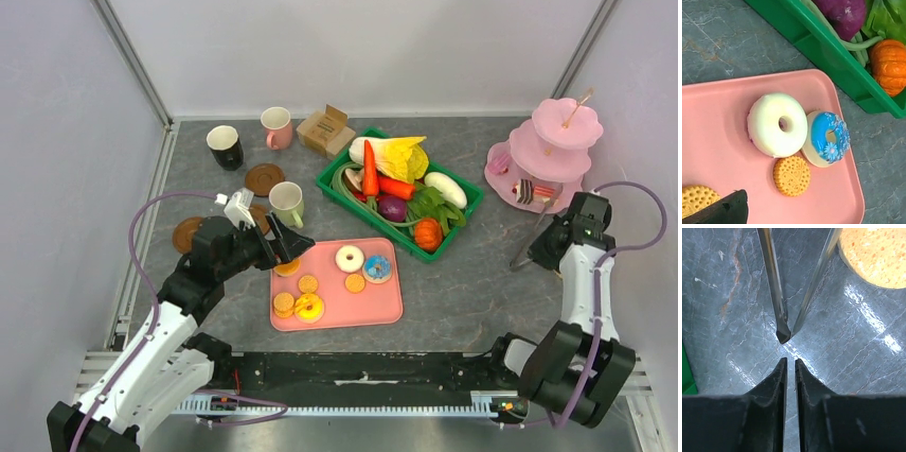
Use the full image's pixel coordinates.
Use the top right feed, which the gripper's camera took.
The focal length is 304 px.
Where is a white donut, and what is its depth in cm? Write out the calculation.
Location: (776, 125)
Edges: (778, 93), (778, 157)
Span in pixels = 157 - 93 = 64 px
Physical span ~ 6.7 cm
Depth = focal length * physical span / span in pixels = 304 * 6.7 / 64 = 31.8 cm
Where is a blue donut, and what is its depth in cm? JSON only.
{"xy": [828, 137], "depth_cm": 36.9}
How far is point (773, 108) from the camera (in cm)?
30.7
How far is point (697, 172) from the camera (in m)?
0.28
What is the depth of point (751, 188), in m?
0.32
